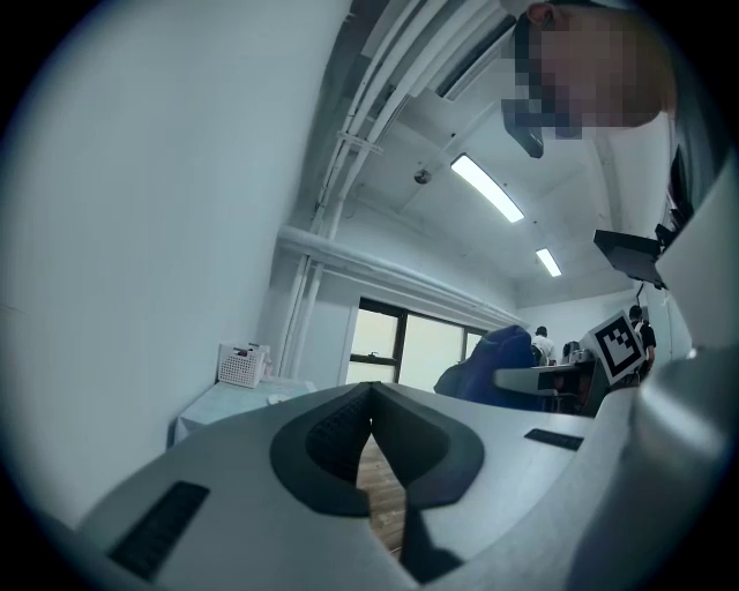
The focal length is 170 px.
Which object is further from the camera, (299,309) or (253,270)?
(299,309)

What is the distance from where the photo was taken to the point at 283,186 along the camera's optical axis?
116.4 centimetres

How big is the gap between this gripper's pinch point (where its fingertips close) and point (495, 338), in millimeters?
188

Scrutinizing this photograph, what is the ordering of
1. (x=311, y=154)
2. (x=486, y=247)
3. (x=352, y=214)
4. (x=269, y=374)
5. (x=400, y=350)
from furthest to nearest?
(x=486, y=247)
(x=400, y=350)
(x=352, y=214)
(x=311, y=154)
(x=269, y=374)

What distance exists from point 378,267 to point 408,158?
1493mm

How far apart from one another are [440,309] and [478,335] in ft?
5.673

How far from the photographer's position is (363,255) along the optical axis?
1.807 metres

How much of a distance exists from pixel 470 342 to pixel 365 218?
11.245 ft

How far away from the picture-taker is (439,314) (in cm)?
296.0

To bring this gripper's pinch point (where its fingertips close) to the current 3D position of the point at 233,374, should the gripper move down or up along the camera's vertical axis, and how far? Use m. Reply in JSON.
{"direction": "down", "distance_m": 0.372}

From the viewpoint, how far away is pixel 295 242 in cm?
169.0

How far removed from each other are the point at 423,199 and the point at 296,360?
110.81 inches

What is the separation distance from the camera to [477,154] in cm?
157.8

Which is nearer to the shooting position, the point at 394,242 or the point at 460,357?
the point at 394,242

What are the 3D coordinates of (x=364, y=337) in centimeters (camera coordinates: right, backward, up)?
(-9.4, -260.0, -60.9)

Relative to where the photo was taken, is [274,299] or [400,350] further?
[400,350]

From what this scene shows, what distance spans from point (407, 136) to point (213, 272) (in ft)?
7.274

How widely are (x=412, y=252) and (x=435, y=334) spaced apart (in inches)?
64.05

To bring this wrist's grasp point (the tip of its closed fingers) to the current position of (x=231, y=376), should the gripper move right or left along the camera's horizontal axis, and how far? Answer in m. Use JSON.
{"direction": "left", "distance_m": 0.775}

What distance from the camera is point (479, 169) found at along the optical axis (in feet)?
4.252

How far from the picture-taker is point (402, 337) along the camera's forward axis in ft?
9.206

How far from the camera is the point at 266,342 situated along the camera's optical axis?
1.762 metres

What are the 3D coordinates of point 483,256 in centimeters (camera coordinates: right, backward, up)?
(255.2, -350.2, 92.6)

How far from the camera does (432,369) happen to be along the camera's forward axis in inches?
119.49

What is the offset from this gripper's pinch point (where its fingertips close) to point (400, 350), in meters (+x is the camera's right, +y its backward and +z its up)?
(0.475, -2.649, -0.811)

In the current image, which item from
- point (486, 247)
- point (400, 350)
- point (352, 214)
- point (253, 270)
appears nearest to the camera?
point (253, 270)

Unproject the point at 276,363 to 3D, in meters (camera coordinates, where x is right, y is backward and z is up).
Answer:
(-0.965, -1.606, -0.674)
